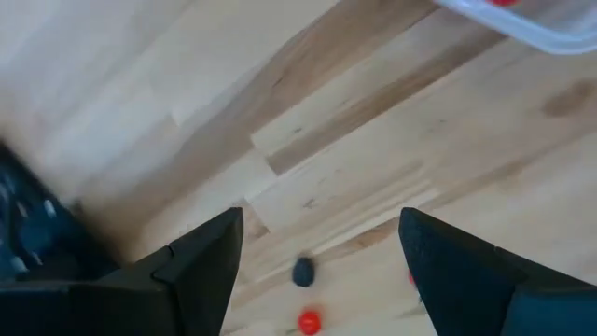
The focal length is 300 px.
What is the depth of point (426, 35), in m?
0.226
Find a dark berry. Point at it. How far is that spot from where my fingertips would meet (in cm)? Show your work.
Where the fingertips would meet: pixel (329, 223), depth ≈ 11.0 cm
Dark berry: pixel (303, 272), depth ≈ 32.8 cm
Ahead = object depth - fingertip depth = 32.8 - 11.0 = 21.8 cm
Right of the fingertips ≈ -0.7 cm
Down from the fingertips ≈ 9.1 cm
Total distance = √(ahead² + right² + down²) = √(21.8² + (-0.7)² + 9.1²) = 23.6 cm
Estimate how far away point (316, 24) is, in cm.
23.8
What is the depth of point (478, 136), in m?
0.253
